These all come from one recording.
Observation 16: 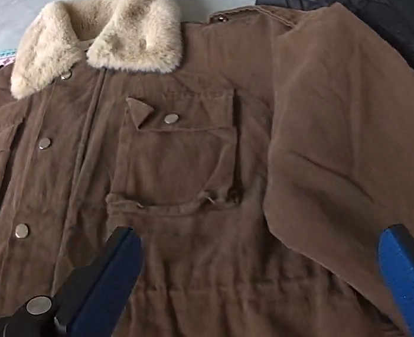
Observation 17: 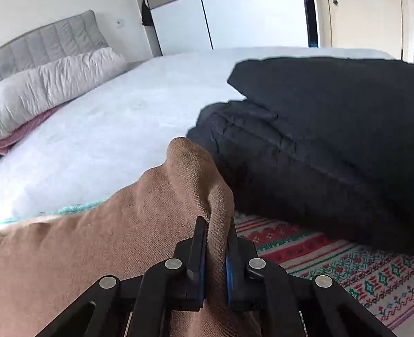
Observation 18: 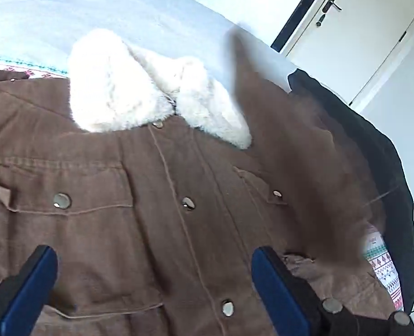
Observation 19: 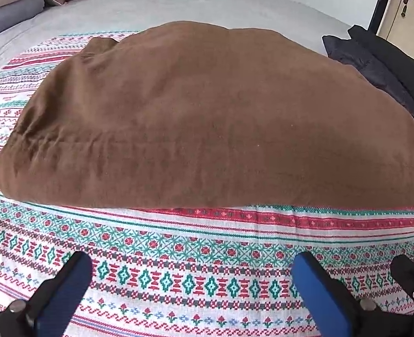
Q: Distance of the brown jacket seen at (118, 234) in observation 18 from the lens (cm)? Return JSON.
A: {"result_cm": 21.9}
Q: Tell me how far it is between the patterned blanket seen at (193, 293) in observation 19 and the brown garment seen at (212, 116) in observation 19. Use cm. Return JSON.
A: {"result_cm": 17.4}
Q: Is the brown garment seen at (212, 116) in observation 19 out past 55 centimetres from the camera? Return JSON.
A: {"result": false}
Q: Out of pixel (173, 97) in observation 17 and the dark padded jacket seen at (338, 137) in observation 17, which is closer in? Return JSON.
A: {"result": "dark padded jacket seen at (338, 137) in observation 17"}
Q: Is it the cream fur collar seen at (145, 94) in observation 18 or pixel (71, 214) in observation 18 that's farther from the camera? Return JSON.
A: {"result": "cream fur collar seen at (145, 94) in observation 18"}
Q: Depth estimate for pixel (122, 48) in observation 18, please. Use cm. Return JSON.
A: {"result_cm": 33.3}
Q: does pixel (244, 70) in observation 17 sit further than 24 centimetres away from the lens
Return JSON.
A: {"result": true}
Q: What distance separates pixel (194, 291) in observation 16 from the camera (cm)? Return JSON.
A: {"result_cm": 26.1}
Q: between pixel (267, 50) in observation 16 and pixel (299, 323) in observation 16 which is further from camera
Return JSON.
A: {"result": "pixel (267, 50) in observation 16"}
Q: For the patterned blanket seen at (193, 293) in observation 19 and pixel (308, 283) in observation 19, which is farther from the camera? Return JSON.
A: {"result": "patterned blanket seen at (193, 293) in observation 19"}
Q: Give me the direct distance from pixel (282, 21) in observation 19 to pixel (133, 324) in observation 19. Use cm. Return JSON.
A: {"result_cm": 96.9}
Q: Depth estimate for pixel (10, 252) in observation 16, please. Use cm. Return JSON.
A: {"result_cm": 31.7}
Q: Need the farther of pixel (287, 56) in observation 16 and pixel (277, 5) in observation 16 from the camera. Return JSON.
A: {"result": "pixel (277, 5) in observation 16"}
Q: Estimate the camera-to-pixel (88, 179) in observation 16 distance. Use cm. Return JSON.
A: {"result_cm": 34.6}
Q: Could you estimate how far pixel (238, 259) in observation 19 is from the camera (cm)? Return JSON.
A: {"result_cm": 19.9}
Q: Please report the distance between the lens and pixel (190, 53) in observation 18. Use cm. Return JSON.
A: {"result_cm": 66.4}
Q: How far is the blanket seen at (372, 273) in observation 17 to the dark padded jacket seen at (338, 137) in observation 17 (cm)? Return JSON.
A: {"result_cm": 13.8}
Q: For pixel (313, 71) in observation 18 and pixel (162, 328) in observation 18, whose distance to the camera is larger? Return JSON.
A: {"result": "pixel (313, 71) in observation 18"}
